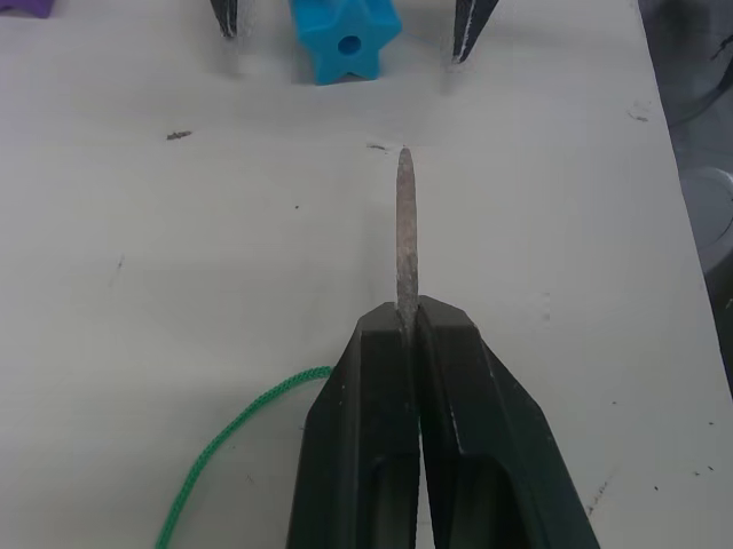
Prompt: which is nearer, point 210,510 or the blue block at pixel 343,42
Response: That's point 210,510.

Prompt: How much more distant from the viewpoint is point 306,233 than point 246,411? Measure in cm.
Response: 2.2 centimetres more distance.

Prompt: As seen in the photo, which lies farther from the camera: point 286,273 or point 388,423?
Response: It's point 286,273.

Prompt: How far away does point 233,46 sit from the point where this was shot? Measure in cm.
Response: 15.5 centimetres.

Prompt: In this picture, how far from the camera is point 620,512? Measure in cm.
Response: It's about 10.2 centimetres away.

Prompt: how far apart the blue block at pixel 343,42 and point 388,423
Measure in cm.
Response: 12.3 centimetres

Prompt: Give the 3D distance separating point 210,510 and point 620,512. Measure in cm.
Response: It comes to 9.3 centimetres.

